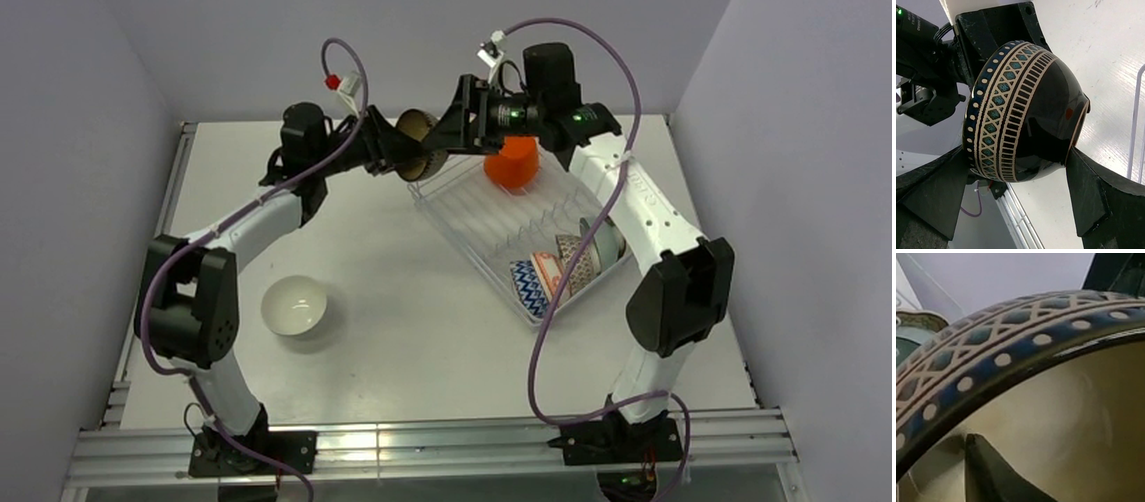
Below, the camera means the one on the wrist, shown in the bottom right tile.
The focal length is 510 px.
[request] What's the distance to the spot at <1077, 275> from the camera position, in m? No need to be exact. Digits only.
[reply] 0.73
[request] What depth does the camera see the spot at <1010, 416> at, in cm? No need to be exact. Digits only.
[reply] 16
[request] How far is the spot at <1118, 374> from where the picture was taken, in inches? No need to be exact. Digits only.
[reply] 6
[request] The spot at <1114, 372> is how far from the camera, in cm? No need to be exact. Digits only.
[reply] 15
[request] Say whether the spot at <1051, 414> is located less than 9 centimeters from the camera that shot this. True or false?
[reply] false
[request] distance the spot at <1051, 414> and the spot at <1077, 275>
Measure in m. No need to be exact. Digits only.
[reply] 0.59
